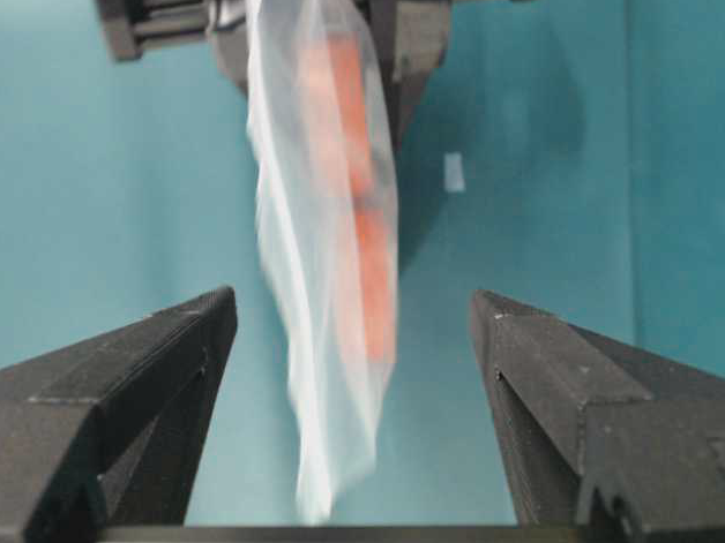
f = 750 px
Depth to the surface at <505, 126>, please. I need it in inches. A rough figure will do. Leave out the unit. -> 14
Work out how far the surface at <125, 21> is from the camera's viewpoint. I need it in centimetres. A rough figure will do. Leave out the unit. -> 25
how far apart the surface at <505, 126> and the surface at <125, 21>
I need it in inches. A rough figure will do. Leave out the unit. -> 7
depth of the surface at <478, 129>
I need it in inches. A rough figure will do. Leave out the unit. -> 14
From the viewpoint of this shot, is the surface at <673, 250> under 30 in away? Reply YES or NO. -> YES
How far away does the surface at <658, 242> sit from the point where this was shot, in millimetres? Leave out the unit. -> 375
